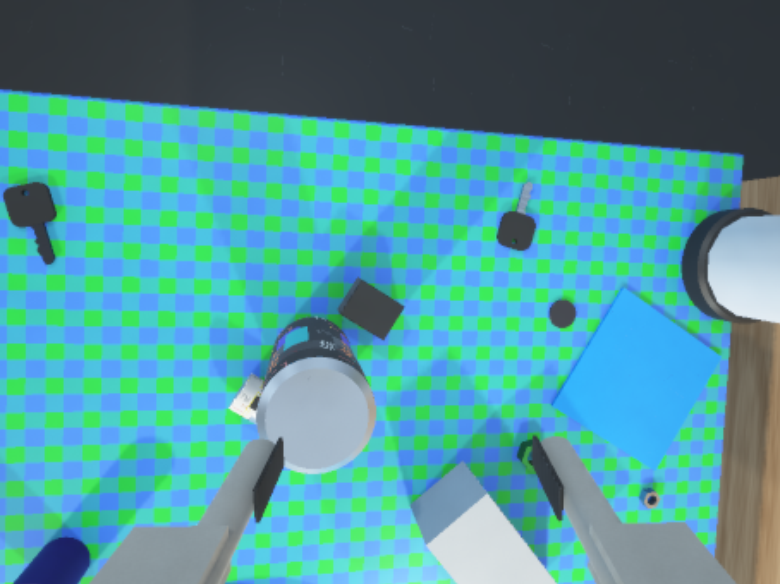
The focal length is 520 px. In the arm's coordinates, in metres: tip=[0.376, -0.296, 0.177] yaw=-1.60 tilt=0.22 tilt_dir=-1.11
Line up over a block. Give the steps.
Block: pixel (370, 308)
Where the gripper would land: (346, 329)
Gap right in the image ≈ 0.013 m
Gap up in the image ≈ 0.017 m
Image right, in the arm's axes = (cos(yaw), sin(yaw)) = (cos(-1.60), sin(-1.60)) = (-0.029, -1.000)
Image up, in the arm's axes = (-sin(yaw), cos(yaw)) = (1.000, -0.029)
Move = gap right × image right + gap up × image up = 0.013 × (-0.029, -1.000) + 0.017 × (1.000, -0.029) = (0.017, -0.013) m
New position = tip + move = (0.376, -0.296) + (0.017, -0.013) = (0.393, -0.309) m
Distance to move = √(0.017² + (-0.013)²) = 0.021 m
Lined up before moving (within 0.02 m)? 0.021 ≥ 0.02, so no
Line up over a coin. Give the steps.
Coin: pixel (562, 313)
Where the gripper would land: (346, 329)
Gap right in the image ≈ 0.163 m
Gap up in the image ≈ 0.006 m
Image right, in the arm's axes = (cos(yaw), sin(yaw)) = (cos(-1.60), sin(-1.60)) = (-0.029, -1.000)
Image up, in the arm's axes = (-sin(yaw), cos(yaw)) = (1.000, -0.029)
Move = gap right × image right + gap up × image up = 0.163 × (-0.029, -1.000) + 0.006 × (1.000, -0.029) = (0.001, -0.163) m
New position = tip + move = (0.376, -0.296) + (0.001, -0.163) = (0.377, -0.459) m
Distance to move = √(0.001² + (-0.163)²) = 0.163 m
Lined up before moving (within 0.02 m)? 0.163 ≥ 0.02, so no
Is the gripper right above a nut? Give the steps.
Nut: pixel (524, 454)
Where the gripper would land: (346, 329)
Gap right in the image ≈ 0.129 m
Gap up in the image ≈ -0.096 m
Image right, in the arm's axes = (cos(yaw), sin(yaw)) = (cos(-1.60), sin(-1.60)) = (-0.029, -1.000)
Image up, in the arm's axes = (-sin(yaw), cos(yaw)) = (1.000, -0.029)
Move = gap right × image right + gap up × image up = 0.129 × (-0.029, -1.000) + (-0.096) × (1.000, -0.029) = (-0.100, -0.126) m
New position = tip + move = (0.376, -0.296) + (-0.100, -0.126) = (0.276, -0.422) m
Distance to move = √((-0.100)² + (-0.126)²) = 0.161 m
Lined up (within 0.02 m)? 0.161 ≥ 0.02, so no
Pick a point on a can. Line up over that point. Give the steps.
Can: pixel (315, 397)
Where the gripper would land: (346, 329)
Gap right in the image ≈ -0.025 m
Gap up in the image ≈ -0.007 m
Image right, in the arm's axes = (cos(yaw), sin(yaw)) = (cos(-1.60), sin(-1.60)) = (-0.029, -1.000)
Image up, in the arm's axes = (-sin(yaw), cos(yaw)) = (1.000, -0.029)
Move = gap right × image right + gap up × image up = -0.025 × (-0.029, -1.000) + (-0.007) × (1.000, -0.029) = (-0.006, 0.025) m
New position = tip + move = (0.376, -0.296) + (-0.006, 0.025) = (0.370, -0.271) m
Distance to move = √((-0.006)² + 0.025²) = 0.026 m
Lined up before moving (within 0.02 m)? 0.026 ≥ 0.02, so no
